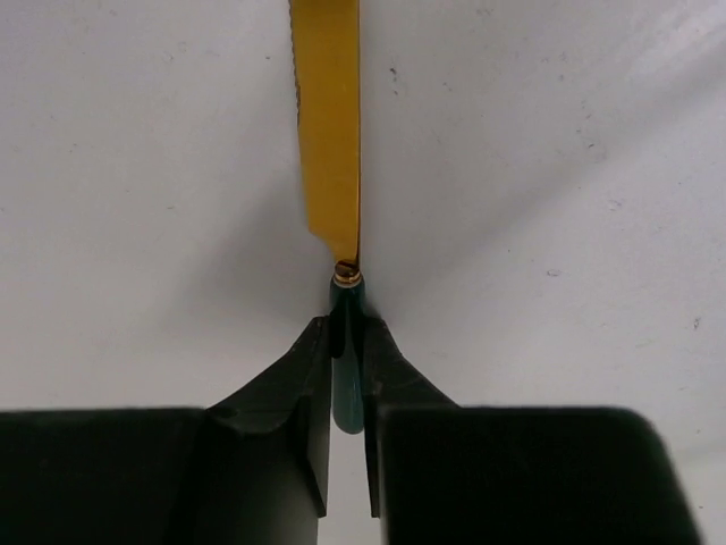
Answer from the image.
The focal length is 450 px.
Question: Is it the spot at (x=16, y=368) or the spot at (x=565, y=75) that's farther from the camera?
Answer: spot at (x=16, y=368)

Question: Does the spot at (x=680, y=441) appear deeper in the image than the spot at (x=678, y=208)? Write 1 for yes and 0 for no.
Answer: 1

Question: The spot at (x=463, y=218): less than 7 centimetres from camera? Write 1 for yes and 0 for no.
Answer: 0

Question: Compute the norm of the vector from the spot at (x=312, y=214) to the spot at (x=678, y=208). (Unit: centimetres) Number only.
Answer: 8.8

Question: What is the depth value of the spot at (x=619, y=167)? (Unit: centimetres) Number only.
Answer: 9.9

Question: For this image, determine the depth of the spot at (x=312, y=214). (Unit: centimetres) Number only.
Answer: 11.7

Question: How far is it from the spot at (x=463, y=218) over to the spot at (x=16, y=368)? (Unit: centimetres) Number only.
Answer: 22.0

